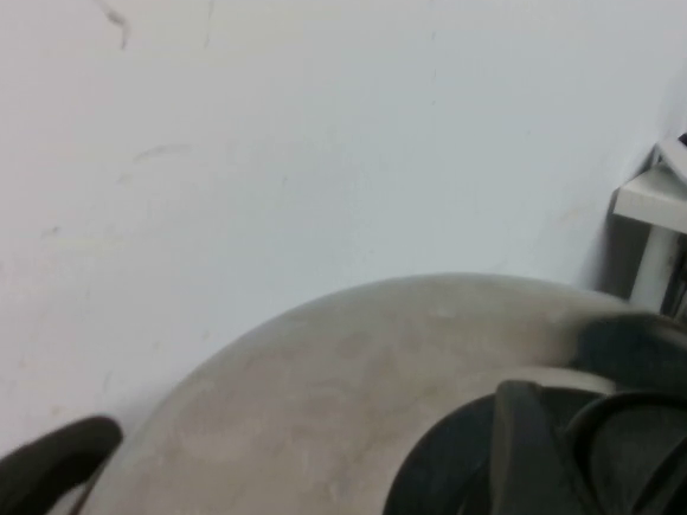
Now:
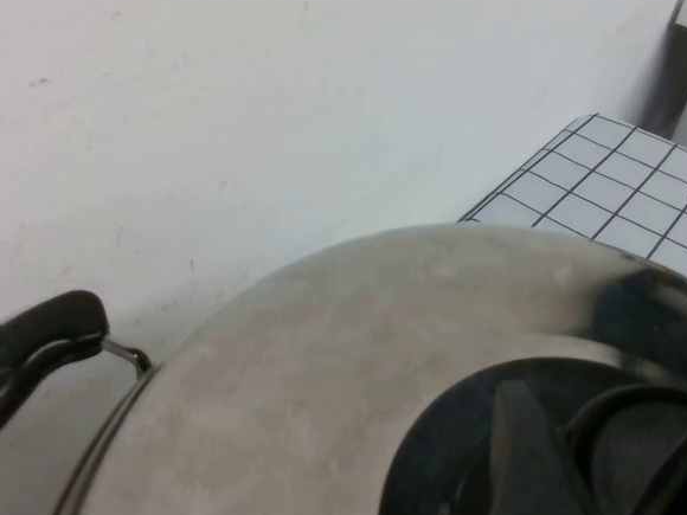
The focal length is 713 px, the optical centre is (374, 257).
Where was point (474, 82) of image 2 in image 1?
[435, 254]
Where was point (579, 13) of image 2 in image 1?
[525, 200]
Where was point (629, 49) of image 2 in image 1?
[574, 234]
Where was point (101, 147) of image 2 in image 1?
[99, 293]
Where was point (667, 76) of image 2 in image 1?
[612, 261]
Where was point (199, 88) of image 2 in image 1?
[190, 245]
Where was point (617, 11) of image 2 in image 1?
[559, 200]
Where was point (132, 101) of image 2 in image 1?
[130, 253]
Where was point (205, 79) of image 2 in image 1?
[196, 238]
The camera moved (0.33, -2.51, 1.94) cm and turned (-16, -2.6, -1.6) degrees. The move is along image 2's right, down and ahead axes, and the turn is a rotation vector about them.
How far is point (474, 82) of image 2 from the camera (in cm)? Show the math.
Same point in image 1: (435, 254)
Lens distortion: small
Without the rotation = (435, 254) rotated by (16, 2.6, 1.6) degrees = (474, 51)
Parallax in y = 51 - 82 = -31 px
Pixels from centre = 51 - 257 = -206 px
Depth = (focal length · move down - pixels from centre · move ahead) / parallax = (713 · (-2.51) - (-206) · 1.94) / (-31) = (-1789.63 - (-399.64)) / (-31) = -1389.99 / (-31) = 44.8 cm
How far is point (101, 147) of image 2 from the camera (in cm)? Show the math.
Same point in image 1: (99, 293)
Lens distortion: small
Without the rotation = (99, 293) rotated by (16, 2.6, 1.6) degrees = (131, 85)
Parallax in y = 85 - 147 = -62 px
Pixels from centre = 85 - 257 = -172 px
Depth = (focal length · move down - pixels from centre · move ahead) / parallax = (713 · (-2.51) - (-172) · 1.94) / (-62) = (-1789.63 - (-333.68)) / (-62) = -1455.95 / (-62) = 23.5 cm
